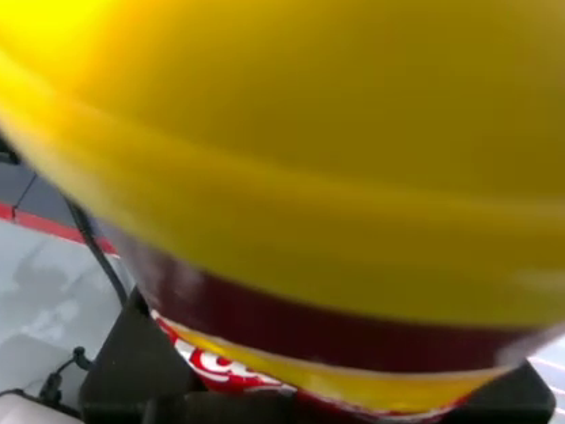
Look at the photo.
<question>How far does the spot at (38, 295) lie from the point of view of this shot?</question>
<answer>about 1042 mm</answer>
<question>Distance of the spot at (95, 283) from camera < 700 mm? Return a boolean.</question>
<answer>false</answer>
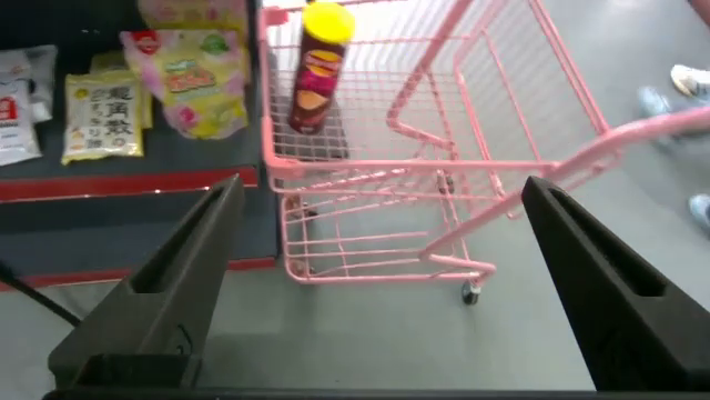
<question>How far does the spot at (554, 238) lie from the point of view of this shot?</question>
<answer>about 103 mm</answer>
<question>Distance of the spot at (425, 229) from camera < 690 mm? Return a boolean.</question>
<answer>false</answer>
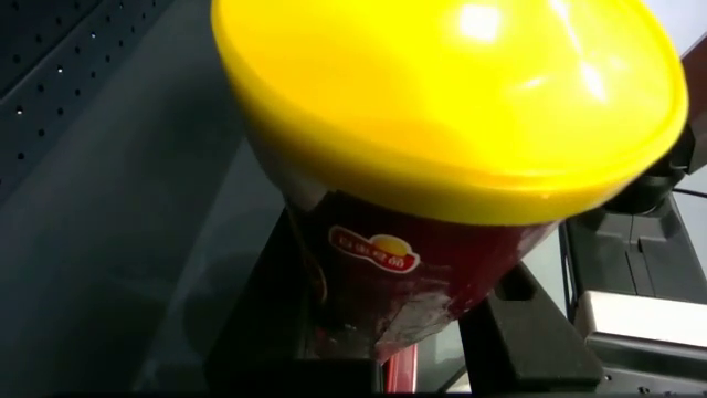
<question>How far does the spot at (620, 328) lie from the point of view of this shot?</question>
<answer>about 396 mm</answer>
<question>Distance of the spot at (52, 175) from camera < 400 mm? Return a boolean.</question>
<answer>true</answer>
